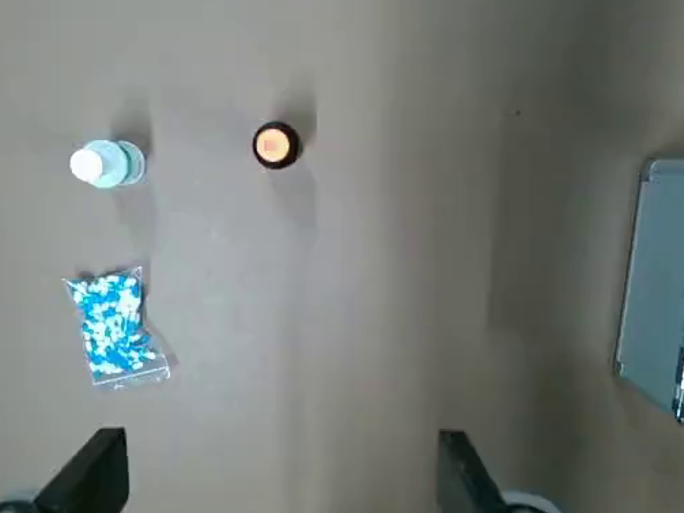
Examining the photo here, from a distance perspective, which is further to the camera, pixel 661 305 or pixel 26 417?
pixel 26 417

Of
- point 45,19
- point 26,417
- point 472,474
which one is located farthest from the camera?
point 26,417

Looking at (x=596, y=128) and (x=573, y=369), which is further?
(x=573, y=369)

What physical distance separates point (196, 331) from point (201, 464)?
0.556 feet

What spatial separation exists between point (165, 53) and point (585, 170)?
18.12 inches

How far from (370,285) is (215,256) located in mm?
175

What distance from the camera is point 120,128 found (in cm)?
55.3

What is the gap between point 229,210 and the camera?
57.2cm

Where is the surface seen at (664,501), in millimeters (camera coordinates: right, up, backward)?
(391, -298, -652)

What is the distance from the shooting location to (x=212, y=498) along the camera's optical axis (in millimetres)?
633

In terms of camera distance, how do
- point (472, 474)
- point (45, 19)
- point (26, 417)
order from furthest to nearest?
point (26, 417) → point (45, 19) → point (472, 474)

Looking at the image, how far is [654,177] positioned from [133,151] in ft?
1.760

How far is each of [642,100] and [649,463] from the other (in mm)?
422

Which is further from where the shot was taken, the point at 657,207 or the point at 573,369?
the point at 573,369

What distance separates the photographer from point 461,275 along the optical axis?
0.594m

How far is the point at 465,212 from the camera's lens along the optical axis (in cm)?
58.2

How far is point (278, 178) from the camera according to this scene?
1.863 ft

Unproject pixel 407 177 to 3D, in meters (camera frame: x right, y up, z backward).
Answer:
(0.069, 0.084, -0.572)

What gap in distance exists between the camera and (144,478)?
0.626 m

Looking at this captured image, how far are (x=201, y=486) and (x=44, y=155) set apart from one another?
1.398ft

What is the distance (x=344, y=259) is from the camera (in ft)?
1.922

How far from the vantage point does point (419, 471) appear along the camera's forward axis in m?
0.635

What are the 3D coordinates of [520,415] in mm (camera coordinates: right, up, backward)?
(209, -187, -626)
